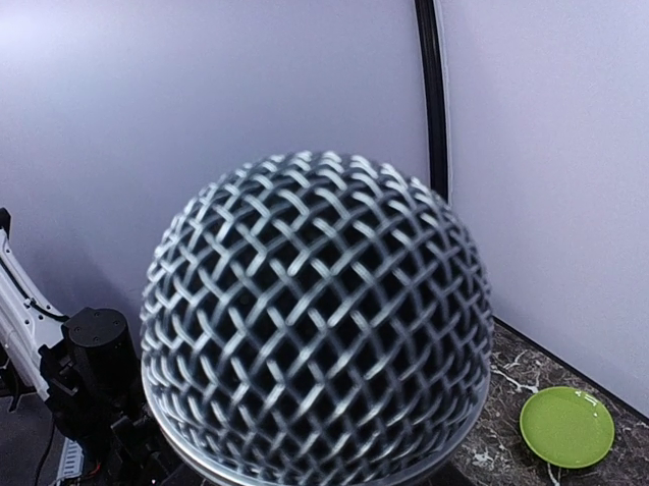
Question: hey which is further back, the spot at pixel (83, 192) or the spot at pixel (379, 68)
Answer: the spot at pixel (379, 68)

Question: Please tell me the depth of the spot at pixel (130, 132) as seen from the camera. Don't use digits.
Answer: forty-nine centimetres

Question: how far the spot at pixel (130, 132) from the spot at pixel (415, 317)
Don't use digits.
Answer: fifty-eight centimetres

Question: How far from the camera would you say the spot at pixel (63, 124) is? Don't use digits.
Answer: forty-three centimetres

